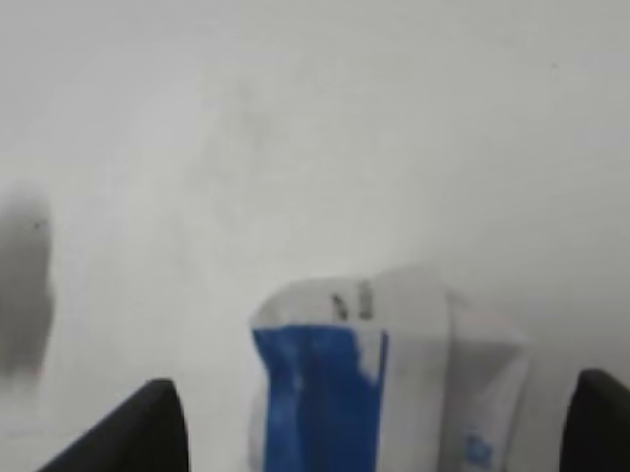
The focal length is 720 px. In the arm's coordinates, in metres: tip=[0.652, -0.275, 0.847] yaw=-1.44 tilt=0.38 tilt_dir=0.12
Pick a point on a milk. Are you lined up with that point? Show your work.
Milk: pixel (377, 460)
Going straight down, the gripper lands at: (380, 436)
Error right in the image ≈ -0.001 m
Error up in the image ≈ 0.008 m, after correcting for the viewing angle (in raw pixels, the point is below the landing spot)
Image right, in the arm's axes = (cos(yaw), sin(yaw)) = (cos(-1.44), sin(-1.44)) = (0.130, -0.991)
Image up, in the arm's axes = (-sin(yaw), cos(yaw)) = (0.991, 0.130)
Move = error right × image right + error up × image up = -0.001 × (0.130, -0.991) + 0.008 × (0.991, 0.130) = (0.008, 0.002) m
New position = tip + move = (0.652, -0.275) + (0.008, 0.002) = (0.660, -0.273) m
Length of the move = √(0.008² + 0.002²) = 0.008 m
Lined up (within 0.02 m)? 0.008 < 0.02, so yes
